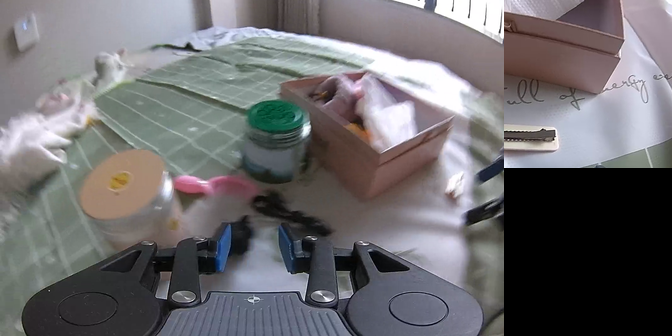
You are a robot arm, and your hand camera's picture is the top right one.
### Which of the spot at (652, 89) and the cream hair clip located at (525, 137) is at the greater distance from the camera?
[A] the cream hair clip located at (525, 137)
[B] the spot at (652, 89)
[B]

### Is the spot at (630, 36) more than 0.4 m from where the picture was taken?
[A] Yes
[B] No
[B]

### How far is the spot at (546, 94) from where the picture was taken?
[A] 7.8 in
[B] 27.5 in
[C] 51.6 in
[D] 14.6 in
[A]

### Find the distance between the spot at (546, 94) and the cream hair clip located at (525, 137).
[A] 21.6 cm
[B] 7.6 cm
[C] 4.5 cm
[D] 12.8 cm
[C]

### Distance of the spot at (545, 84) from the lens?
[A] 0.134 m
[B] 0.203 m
[B]

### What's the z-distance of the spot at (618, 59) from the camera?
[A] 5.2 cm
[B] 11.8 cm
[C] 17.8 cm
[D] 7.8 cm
[C]

